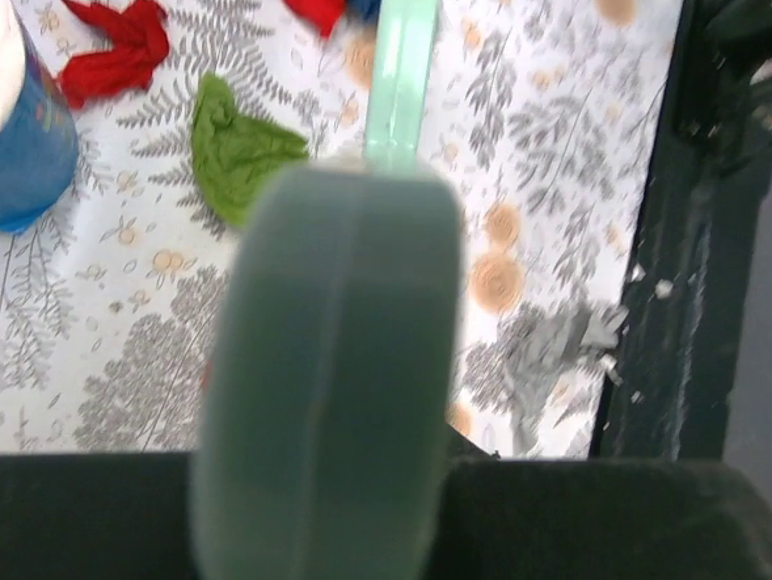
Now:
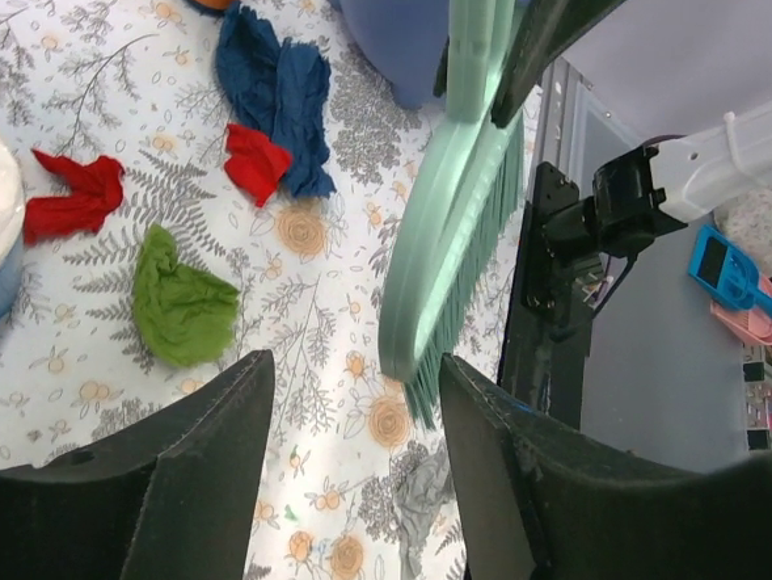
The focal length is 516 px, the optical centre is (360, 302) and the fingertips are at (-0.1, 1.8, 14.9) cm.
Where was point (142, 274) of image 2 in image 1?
[196, 130]
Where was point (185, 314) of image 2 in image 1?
[250, 171]
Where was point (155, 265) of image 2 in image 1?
[209, 118]
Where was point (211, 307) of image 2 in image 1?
[279, 162]
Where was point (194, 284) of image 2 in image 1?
[256, 136]
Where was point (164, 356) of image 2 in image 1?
[230, 219]
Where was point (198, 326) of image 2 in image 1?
[266, 183]
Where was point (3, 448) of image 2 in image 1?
[90, 319]
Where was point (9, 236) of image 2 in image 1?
[7, 83]
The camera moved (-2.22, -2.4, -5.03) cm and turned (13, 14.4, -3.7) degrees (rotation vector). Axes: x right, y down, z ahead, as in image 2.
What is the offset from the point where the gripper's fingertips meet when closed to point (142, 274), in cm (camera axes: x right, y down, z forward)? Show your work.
Same point in image 1: (196, 130)
Lens distortion: small
Without the rotation = (196, 130) rotated by (-13, -14.4, 3.7) degrees = (60, 226)
Parallax in x = 60 - 142 = -82 px
Pixels from centre = 60 - 360 = -300 px
Depth = (focal length * move right - pixels from centre * move ahead) / parallax = (516 * (-2.22) - (-300) * (-5.03)) / (-82) = (-1145.52 - 1509) / (-82) = -2654.52 / (-82) = 32.4 cm
Right of the camera = (x - centre x) * depth / focal length = (142 - 360) * 32.4 / 516 = -13.7 cm
Down from the camera = (y - centre y) * depth / focal length = (274 - 302) * 32.4 / 516 = -1.8 cm
Offset = (right, down, depth) - fingertips = (-13.7, -1.8, 32.4) - (-0.1, 1.8, 14.9) = (-13.6, -3.6, 17.5) cm
Would closing now pinch that exact spot? no
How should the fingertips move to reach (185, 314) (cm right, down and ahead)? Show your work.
Same point in image 1: (250, 171)
Lens distortion: small
Without the rotation = (250, 171) rotated by (-13, -14.4, 3.7) degrees = (115, 274)
Parallax in x = 115 - 185 = -70 px
Pixels from centre = 115 - 360 = -245 px
Depth = (focal length * move right - pixels from centre * move ahead) / parallax = (516 * (-2.22) - (-245) * (-5.03)) / (-70) = (-1145.52 - 1232.35) / (-70) = -2377.87 / (-70) = 34.0 cm
Right of the camera = (x - centre x) * depth / focal length = (185 - 360) * 34.0 / 516 = -11.5 cm
Down from the camera = (y - centre y) * depth / focal length = (314 - 302) * 34.0 / 516 = 0.8 cm
Offset = (right, down, depth) - fingertips = (-11.5, 0.8, 34.0) - (-0.1, 1.8, 14.9) = (-11.4, -1.0, 19.1) cm
Would closing now pinch that exact spot? no
